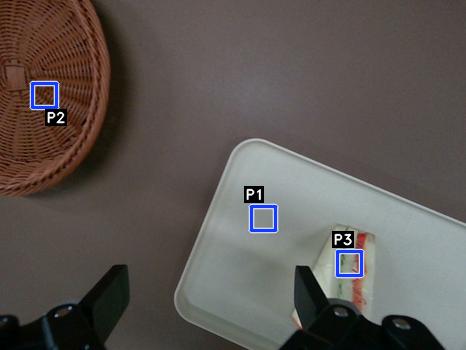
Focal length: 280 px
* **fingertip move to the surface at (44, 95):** left by 23 centimeters, up by 13 centimeters, forward by 22 centimeters
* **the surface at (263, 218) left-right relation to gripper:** right
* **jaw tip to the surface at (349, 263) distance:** 21 centimeters
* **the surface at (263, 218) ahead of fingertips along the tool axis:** 20 centimeters
